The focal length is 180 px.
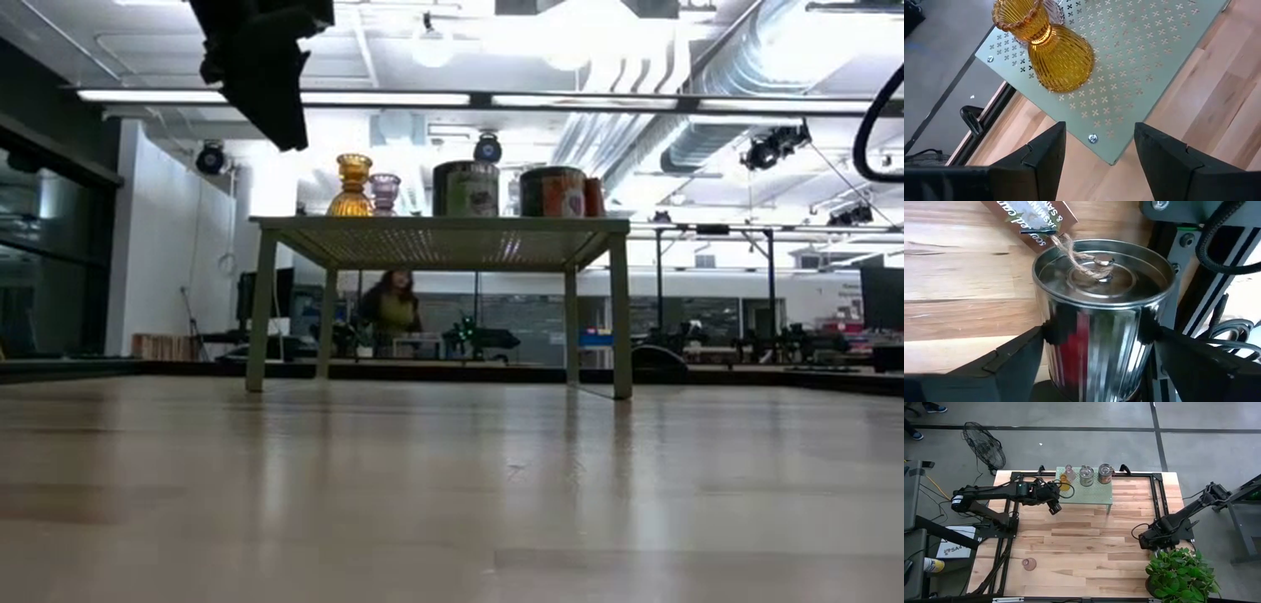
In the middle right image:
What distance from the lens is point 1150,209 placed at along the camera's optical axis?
91 mm

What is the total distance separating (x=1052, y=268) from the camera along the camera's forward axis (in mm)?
98

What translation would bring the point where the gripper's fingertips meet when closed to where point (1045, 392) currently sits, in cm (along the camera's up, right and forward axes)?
(-9.1, -6.1, 10.9)

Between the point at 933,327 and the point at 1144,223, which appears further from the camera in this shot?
the point at 933,327

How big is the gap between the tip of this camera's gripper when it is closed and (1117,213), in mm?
76

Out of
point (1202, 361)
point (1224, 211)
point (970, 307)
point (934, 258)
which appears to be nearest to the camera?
point (1202, 361)

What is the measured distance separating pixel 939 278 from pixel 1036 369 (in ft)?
0.315

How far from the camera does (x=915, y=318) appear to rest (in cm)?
13.9

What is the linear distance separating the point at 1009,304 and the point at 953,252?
51mm

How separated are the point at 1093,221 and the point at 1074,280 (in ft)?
0.160

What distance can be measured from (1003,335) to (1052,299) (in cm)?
11.0

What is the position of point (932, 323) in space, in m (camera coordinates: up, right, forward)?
(-0.018, -0.124, 0.144)

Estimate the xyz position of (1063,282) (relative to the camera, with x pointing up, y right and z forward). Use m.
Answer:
(0.009, -0.011, 0.089)

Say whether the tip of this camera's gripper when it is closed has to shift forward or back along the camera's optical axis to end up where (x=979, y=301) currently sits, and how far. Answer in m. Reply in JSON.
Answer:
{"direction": "forward", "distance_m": 0.029}

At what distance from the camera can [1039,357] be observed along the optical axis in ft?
0.317

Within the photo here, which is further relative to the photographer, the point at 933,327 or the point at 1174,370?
the point at 933,327

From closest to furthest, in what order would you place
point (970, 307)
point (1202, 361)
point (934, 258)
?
point (1202, 361) < point (934, 258) < point (970, 307)

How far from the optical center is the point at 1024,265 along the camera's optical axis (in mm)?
127

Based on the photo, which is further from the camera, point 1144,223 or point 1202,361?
point 1144,223

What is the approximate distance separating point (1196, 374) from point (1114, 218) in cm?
9.8

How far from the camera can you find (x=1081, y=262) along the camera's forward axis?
0.101 m

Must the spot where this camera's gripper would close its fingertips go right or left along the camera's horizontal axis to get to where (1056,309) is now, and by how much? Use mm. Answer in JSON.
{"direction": "left", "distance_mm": 23}

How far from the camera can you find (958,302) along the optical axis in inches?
5.35

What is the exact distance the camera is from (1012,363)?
68mm

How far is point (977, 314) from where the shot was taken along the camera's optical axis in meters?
0.145

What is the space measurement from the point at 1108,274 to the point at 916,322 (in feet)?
0.512

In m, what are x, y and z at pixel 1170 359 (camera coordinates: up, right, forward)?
(-0.029, 0.043, 0.091)
